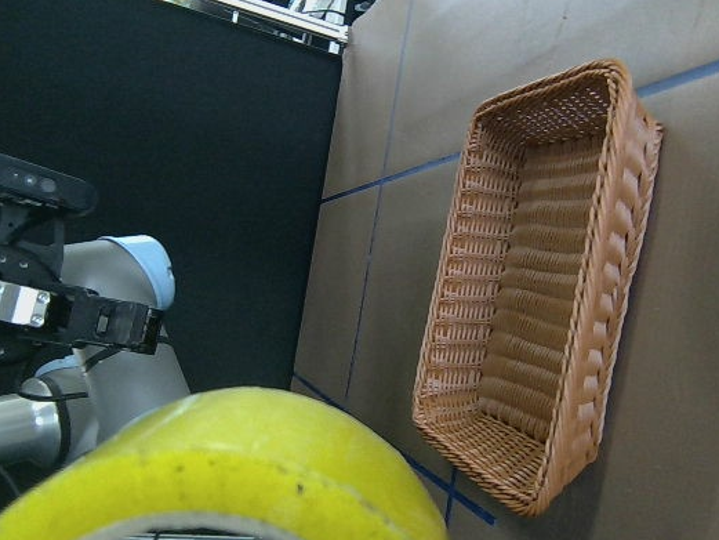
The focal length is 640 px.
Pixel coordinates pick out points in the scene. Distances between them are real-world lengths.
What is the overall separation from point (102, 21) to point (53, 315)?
3.768ft

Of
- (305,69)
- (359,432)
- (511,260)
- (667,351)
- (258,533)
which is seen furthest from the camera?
(305,69)

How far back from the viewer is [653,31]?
1.708 feet

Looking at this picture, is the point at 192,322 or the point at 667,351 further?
the point at 192,322

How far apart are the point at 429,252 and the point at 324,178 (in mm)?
686

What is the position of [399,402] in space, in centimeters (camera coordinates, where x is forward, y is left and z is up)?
(87.5, -5.5, -18.3)

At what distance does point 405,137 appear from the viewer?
3.374 ft

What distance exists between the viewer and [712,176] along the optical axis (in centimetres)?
43.8

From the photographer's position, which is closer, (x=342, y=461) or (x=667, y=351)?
(x=342, y=461)

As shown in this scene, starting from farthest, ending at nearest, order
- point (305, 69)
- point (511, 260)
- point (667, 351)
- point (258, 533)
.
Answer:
point (305, 69)
point (511, 260)
point (667, 351)
point (258, 533)

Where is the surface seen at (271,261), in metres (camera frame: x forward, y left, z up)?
(1.467, 0.202, 0.019)

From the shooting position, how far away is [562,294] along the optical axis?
0.562 m

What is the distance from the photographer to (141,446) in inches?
4.32

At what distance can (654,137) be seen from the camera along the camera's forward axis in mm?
481

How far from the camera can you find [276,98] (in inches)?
57.77

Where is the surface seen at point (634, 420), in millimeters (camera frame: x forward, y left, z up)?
(466, -203, -112)

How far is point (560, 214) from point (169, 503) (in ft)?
1.748

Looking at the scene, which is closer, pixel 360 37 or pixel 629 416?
pixel 629 416

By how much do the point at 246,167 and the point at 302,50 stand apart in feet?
0.997

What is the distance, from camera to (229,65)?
56.50 inches

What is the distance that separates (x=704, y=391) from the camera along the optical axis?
1.354 ft

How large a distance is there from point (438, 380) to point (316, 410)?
54.3 cm

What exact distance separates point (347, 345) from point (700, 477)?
30.00 inches
